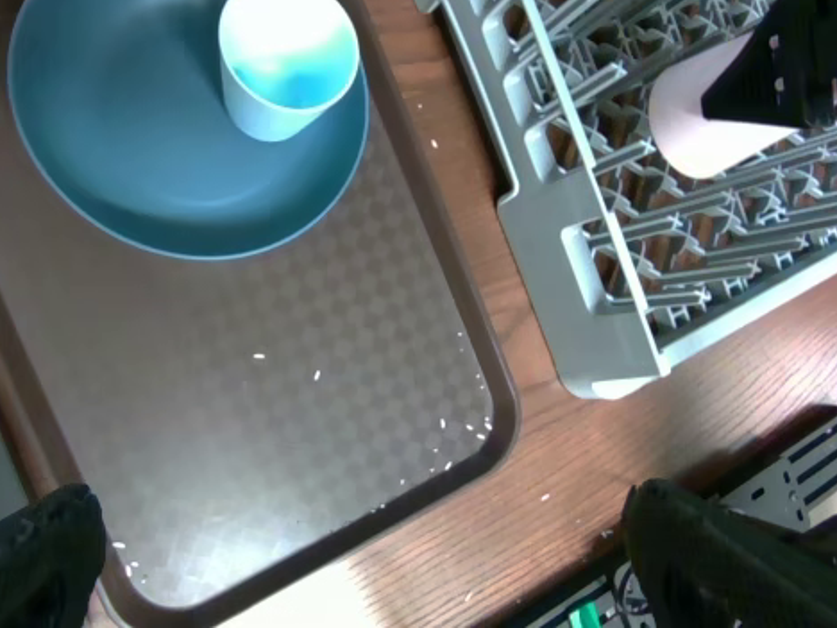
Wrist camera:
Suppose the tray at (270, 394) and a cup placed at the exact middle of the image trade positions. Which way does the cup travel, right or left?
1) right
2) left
2)
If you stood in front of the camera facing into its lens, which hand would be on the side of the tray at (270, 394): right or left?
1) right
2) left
1)
